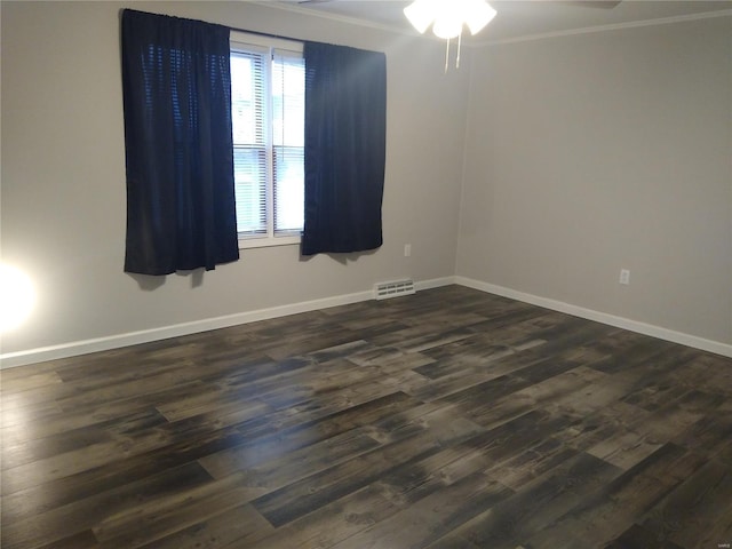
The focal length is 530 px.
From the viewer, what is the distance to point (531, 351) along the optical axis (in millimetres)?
3881

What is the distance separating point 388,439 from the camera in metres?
2.65

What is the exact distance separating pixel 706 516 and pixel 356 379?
1.87 m

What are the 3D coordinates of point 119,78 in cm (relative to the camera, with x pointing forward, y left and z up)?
(332, 153, 122)

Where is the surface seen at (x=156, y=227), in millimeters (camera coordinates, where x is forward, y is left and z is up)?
(3561, 1400, 317)

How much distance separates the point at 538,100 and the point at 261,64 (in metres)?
2.46

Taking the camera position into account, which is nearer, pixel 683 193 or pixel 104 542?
pixel 104 542

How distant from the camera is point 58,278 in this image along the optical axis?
11.0ft

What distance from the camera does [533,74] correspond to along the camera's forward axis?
15.7ft

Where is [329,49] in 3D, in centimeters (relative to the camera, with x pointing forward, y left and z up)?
(418, 28, 176)

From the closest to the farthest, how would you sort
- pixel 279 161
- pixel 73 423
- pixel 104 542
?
1. pixel 104 542
2. pixel 73 423
3. pixel 279 161

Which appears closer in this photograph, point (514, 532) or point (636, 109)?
point (514, 532)

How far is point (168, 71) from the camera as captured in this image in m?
3.43

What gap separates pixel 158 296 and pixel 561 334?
3083mm

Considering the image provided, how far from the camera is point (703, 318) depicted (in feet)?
13.1

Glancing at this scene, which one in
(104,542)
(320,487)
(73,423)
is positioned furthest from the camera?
(73,423)

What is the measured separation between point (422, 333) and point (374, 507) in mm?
2109

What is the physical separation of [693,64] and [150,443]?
4.30 m

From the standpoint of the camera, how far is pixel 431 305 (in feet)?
16.1

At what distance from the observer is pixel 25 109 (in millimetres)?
3057

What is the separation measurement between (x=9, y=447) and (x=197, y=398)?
34.6 inches

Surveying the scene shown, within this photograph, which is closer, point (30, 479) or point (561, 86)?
point (30, 479)

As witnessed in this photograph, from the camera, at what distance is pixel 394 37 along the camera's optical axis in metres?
4.60
